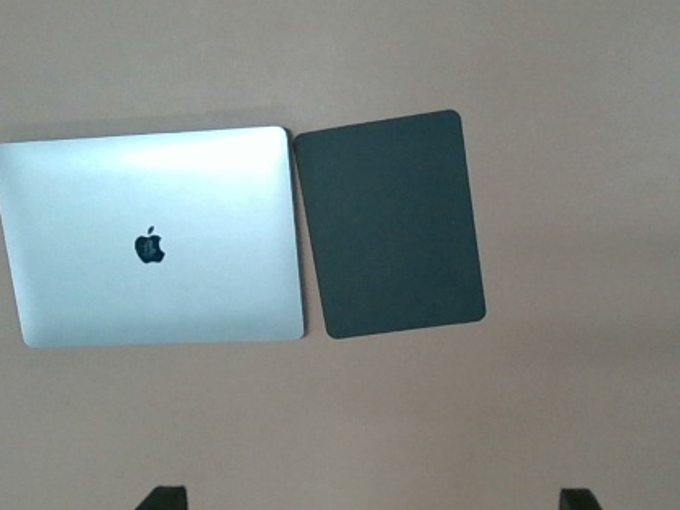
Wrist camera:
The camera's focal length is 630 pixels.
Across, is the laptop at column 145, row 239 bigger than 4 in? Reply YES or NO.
YES
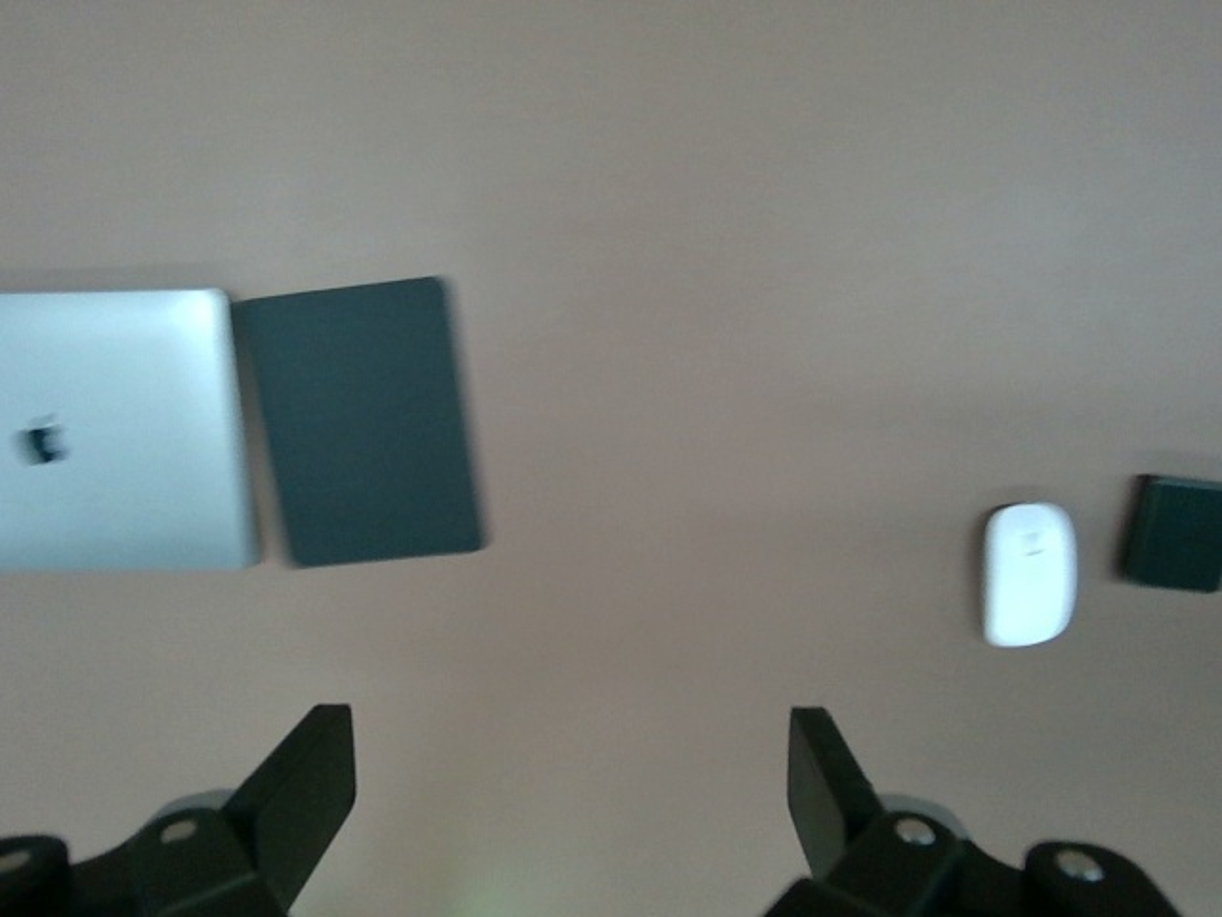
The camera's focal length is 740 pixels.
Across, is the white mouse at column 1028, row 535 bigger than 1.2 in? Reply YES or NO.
YES
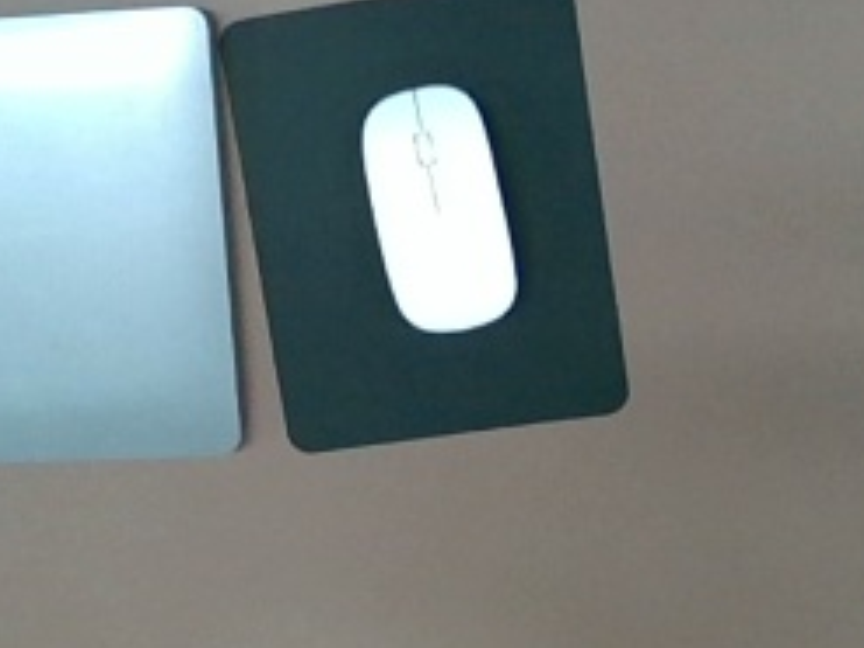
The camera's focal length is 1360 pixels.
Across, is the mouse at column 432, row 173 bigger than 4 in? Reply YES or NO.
NO
